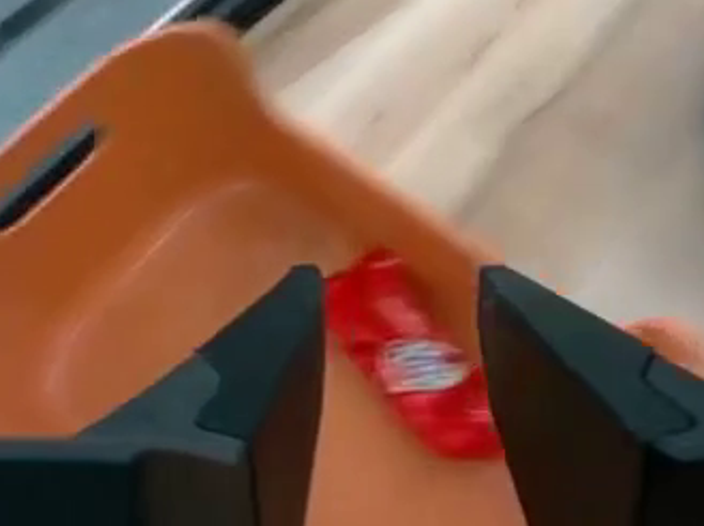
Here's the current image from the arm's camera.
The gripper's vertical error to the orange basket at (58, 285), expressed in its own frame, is 0.06 m down.
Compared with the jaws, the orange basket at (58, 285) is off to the left.
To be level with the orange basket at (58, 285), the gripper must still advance 0.12 m.
